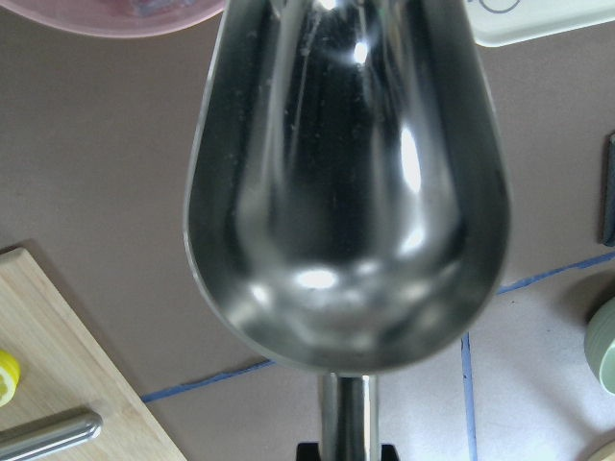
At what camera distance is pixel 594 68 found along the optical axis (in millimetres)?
370

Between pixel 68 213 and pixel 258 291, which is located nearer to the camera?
pixel 258 291

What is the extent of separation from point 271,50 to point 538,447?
0.663m

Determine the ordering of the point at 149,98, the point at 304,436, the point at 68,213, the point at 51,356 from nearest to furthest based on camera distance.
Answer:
the point at 149,98 → the point at 68,213 → the point at 51,356 → the point at 304,436

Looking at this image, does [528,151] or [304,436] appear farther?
[304,436]

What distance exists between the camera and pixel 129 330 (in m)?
0.399

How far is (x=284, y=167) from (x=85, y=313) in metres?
0.311

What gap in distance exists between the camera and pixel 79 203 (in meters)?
0.340

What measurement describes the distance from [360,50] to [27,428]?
44.5 cm

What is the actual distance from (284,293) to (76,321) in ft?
1.006

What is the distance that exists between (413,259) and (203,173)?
3.09 inches

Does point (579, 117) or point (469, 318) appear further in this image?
point (579, 117)

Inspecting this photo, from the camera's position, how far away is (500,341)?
49.6 cm

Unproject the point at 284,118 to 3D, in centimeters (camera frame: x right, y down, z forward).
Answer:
(-0.8, -3.8, 15.4)

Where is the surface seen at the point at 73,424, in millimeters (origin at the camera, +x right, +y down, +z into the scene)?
(-210, 174, 396)

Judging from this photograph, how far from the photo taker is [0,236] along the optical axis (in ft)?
1.116

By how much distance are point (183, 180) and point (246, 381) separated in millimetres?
223

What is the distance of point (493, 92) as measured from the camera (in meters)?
0.363

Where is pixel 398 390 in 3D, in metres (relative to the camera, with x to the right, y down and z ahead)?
(0.101, 0.182, 0.502)

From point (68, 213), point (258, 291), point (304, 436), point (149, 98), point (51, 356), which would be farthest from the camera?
point (304, 436)

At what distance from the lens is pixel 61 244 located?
0.352 metres

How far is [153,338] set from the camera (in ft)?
1.338

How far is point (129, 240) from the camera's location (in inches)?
14.23
